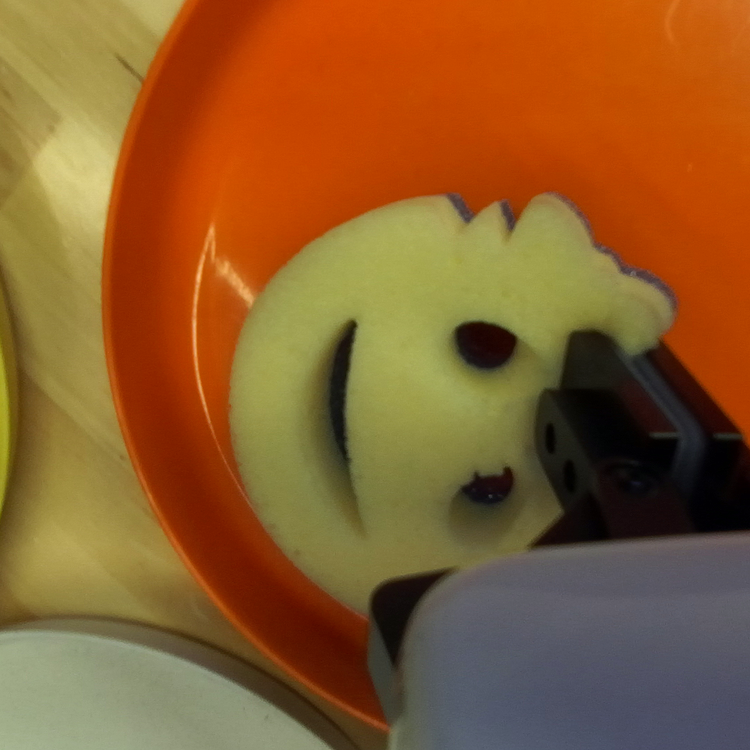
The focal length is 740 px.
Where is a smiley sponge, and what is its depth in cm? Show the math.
Location: (410, 323)
Endpoints: (283, 548), (576, 211)
Size in the image = √((576 − 283)² + (548 − 211)²) = 447 px
Physical size ≈ 10.5 cm
Distance = focal length × physical size / size in the image = 740 × 10.5 / 447 = 17.4 cm
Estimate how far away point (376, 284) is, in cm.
16.2
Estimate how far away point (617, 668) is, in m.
0.066
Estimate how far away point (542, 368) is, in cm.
15.7
